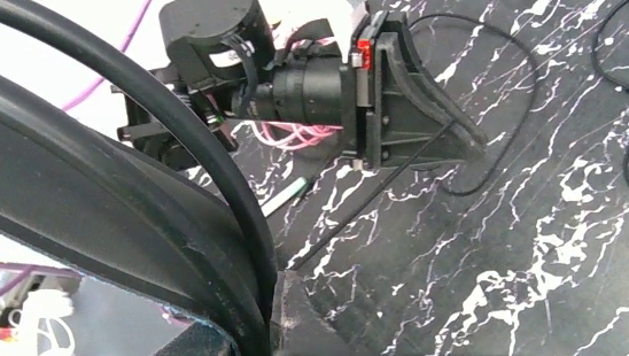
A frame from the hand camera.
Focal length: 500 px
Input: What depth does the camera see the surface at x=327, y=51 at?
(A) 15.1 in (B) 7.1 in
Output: A
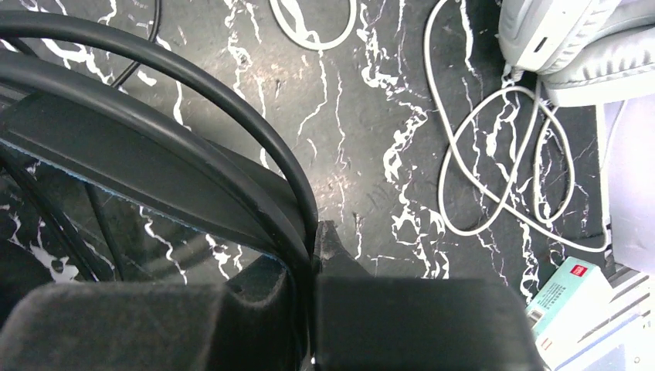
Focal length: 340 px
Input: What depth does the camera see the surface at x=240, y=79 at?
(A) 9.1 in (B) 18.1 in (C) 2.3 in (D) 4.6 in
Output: A
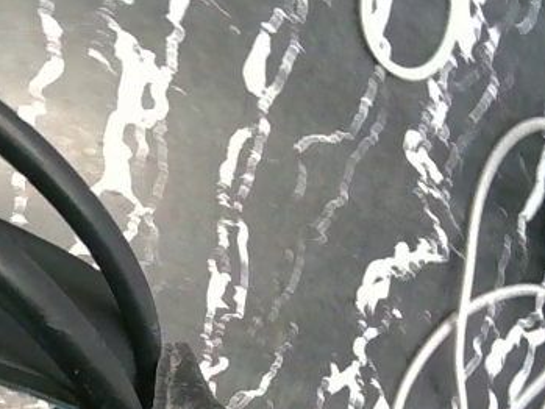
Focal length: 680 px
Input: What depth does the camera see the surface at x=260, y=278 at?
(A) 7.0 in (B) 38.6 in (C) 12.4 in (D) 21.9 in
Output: C
